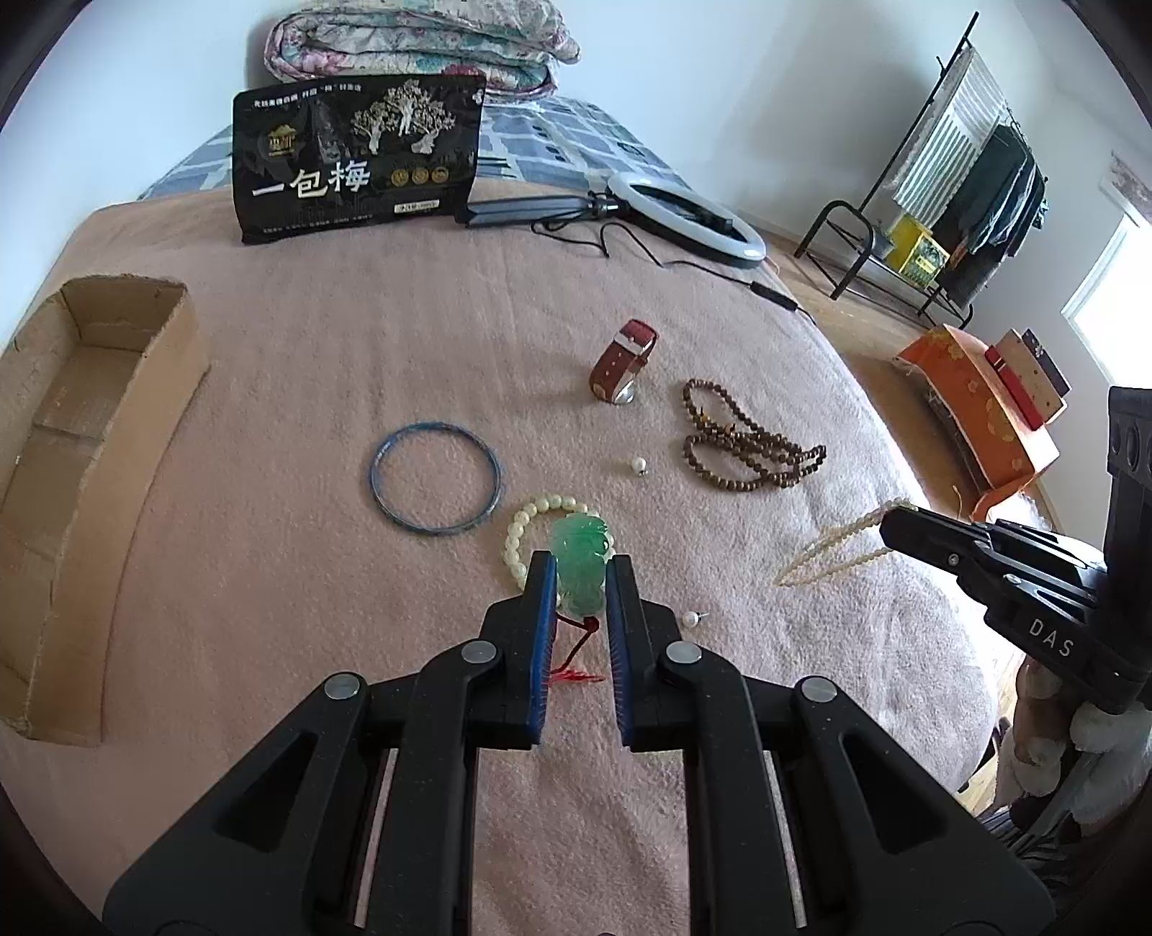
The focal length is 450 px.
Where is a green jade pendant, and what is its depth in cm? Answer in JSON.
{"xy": [577, 534], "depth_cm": 11.8}
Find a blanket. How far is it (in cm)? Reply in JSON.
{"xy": [270, 577], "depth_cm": 16.7}
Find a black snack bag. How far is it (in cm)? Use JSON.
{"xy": [366, 147], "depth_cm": 29.4}
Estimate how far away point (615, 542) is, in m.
0.24
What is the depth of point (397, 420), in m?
0.24
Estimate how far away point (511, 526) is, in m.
0.22
